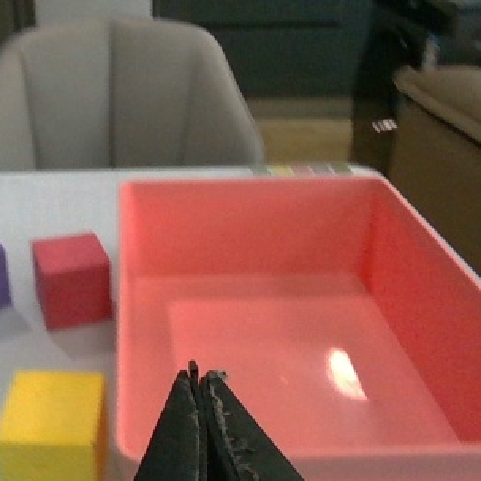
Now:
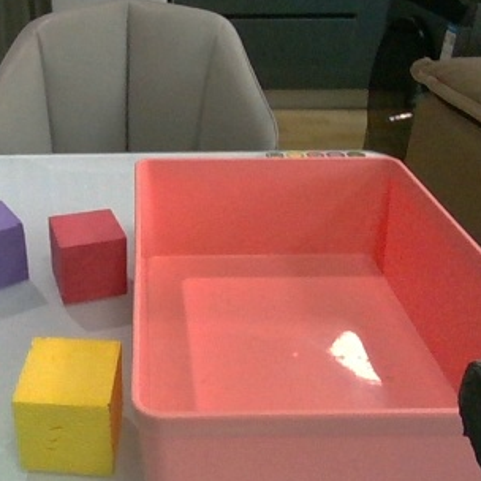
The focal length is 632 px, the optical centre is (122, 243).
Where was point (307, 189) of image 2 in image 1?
[293, 209]
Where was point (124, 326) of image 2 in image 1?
[109, 354]
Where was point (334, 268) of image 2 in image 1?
[321, 288]
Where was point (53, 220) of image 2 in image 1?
[35, 245]
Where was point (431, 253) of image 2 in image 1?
[418, 275]
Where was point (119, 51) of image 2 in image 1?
[102, 67]
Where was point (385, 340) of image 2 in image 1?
[374, 364]
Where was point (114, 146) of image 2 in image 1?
[98, 161]
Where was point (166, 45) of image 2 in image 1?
[150, 60]
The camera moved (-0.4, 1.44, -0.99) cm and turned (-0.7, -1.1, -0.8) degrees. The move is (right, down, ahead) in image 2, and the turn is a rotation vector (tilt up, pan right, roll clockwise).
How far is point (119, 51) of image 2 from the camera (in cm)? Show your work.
In image 1: (102, 67)
Lens distortion: small
With the camera's turn undone = (102, 67) rotated by (0.7, 1.1, 0.8) degrees = (117, 59)
Parallax in y = 59 − 51 = 8 px, too small to triangulate
Estimated depth ≈ 102.4 cm
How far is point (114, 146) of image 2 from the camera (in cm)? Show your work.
In image 1: (98, 161)
Lens distortion: small
With the camera's turn undone = (98, 161) rotated by (0.7, 1.1, 0.8) degrees = (111, 153)
Parallax in y = 153 − 146 = 7 px, too small to triangulate
Estimated depth ≈ 107.8 cm
